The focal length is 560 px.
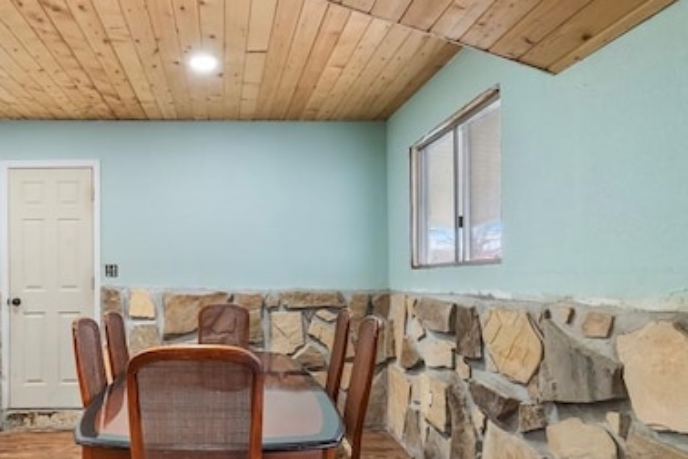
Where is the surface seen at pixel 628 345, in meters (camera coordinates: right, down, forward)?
(0.83, 0.35, 1.79)

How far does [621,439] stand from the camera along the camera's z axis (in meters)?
1.81

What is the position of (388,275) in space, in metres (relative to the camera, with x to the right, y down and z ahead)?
(0.32, 0.37, 4.47)

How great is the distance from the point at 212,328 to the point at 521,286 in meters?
2.01

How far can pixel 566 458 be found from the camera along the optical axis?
6.73 ft

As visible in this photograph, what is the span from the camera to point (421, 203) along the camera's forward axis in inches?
158

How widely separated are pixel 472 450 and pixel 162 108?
300cm

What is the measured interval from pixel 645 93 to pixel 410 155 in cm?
227

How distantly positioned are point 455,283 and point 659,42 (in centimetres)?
165

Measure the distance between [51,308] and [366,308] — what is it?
245 cm

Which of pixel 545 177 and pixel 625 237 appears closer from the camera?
pixel 625 237

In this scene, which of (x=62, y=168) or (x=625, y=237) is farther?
(x=62, y=168)

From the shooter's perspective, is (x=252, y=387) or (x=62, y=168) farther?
(x=62, y=168)

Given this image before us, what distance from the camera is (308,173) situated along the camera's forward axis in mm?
4458

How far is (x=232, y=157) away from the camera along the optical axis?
14.3 feet

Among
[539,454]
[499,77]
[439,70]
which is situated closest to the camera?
[539,454]

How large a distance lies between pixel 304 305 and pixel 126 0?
2.56m

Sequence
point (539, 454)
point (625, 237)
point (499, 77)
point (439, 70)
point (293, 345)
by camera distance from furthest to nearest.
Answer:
point (293, 345)
point (439, 70)
point (499, 77)
point (539, 454)
point (625, 237)

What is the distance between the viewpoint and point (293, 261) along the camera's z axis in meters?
4.36

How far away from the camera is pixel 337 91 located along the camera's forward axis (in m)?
3.80

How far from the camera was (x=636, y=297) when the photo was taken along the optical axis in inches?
70.9

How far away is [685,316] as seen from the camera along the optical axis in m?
1.60

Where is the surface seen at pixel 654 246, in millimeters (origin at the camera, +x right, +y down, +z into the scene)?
(862, 59, 1754)
